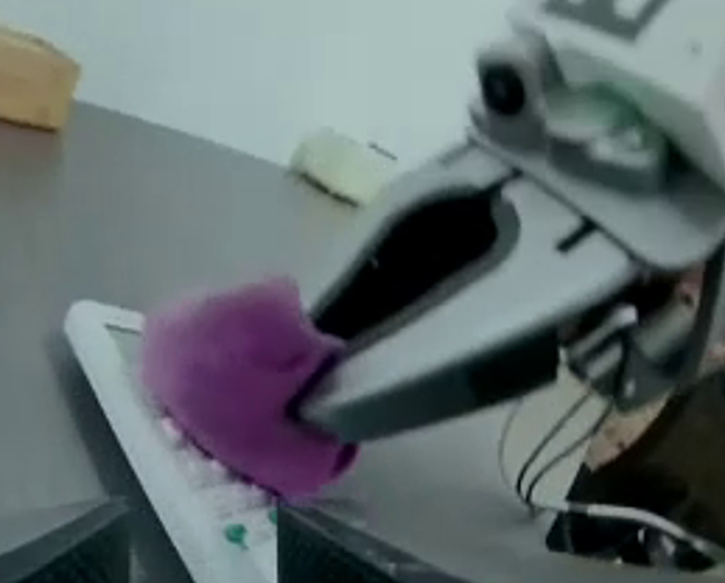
lens-to-spot at (82, 318) distance (mm): 139
distance from the spot at (202, 376) to the spot at (415, 348) (mm): 58
the spot at (415, 348) camera distance (mm): 117
estimated 3D distance, the spot at (354, 169) to the spot at (82, 318) (mm): 816
more remote of the spot at (169, 63) and the spot at (354, 169): spot at (354, 169)
